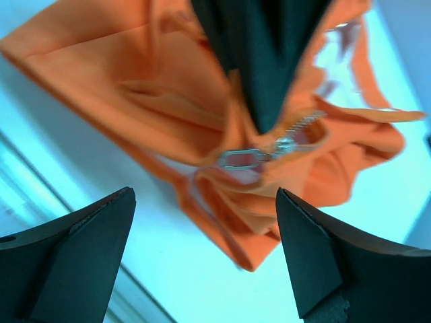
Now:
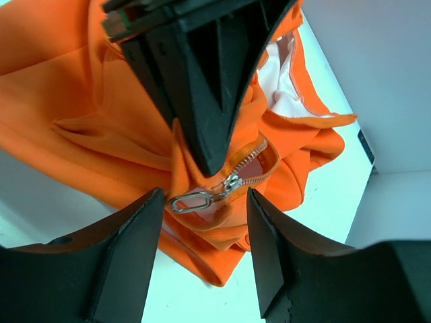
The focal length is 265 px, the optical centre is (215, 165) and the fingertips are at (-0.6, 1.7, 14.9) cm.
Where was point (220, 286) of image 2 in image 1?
[251, 271]
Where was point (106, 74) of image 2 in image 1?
[166, 44]
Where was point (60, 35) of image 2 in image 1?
[128, 11]
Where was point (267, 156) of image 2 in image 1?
[316, 133]
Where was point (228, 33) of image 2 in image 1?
out of view
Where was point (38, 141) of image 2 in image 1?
[104, 98]
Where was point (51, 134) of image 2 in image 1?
[116, 93]
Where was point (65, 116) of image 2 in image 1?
[129, 78]
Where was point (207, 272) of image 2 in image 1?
[239, 254]
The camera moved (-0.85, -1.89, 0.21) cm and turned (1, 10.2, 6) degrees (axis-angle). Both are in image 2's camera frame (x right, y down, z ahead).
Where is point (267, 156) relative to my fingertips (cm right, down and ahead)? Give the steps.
Match in image 1: (316, 133)
Lens distortion: small
With the camera's turn undone = (316, 133) rotated by (-1, -10.2, -6) degrees = (261, 132)
Parallax in y = 132 − 156 = -24 px
Pixels from centre = 132 − 165 = -33 px
Depth = (focal length × move down − pixels from centre × move ahead) ÷ parallax = (265 × (-1.89) − (-33) × 0.21) ÷ (-24) = (-500.85 − (-6.93)) ÷ (-24) = -493.92 ÷ (-24) = 20.6 cm
Right of the camera = (x − centre x) × depth ÷ focal length = (267 − 215) × 20.6 ÷ 265 = 4.0 cm
Down from the camera = (y − centre y) × depth ÷ focal length = (156 − 165) × 20.6 ÷ 265 = -0.7 cm
From the fingertips = (right, down, depth) − fingertips = (4.0, -0.7, 20.6) − (-0.6, 1.7, 14.9) = (4.6, -2.4, 5.7) cm
Would the fingertips close on that exact spot? no
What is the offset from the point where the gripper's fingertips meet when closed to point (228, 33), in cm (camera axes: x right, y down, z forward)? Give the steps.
Match in image 1: out of view, so can't triangulate
Estimated depth ≈ 13.0 cm
Right of the camera = (x − centre x) × depth ÷ focal length = (228 − 215) × 13.0 ÷ 265 = 0.6 cm
Down from the camera = (y − centre y) × depth ÷ focal length = (33 − 165) × 13.0 ÷ 265 = -6.5 cm
From the fingertips = (right, down, depth) − fingertips = (0.6, -6.5, 13.0) − (-0.6, 1.7, 14.9) = (1.2, -8.2, -1.9) cm
Would the fingertips close on that exact spot? no
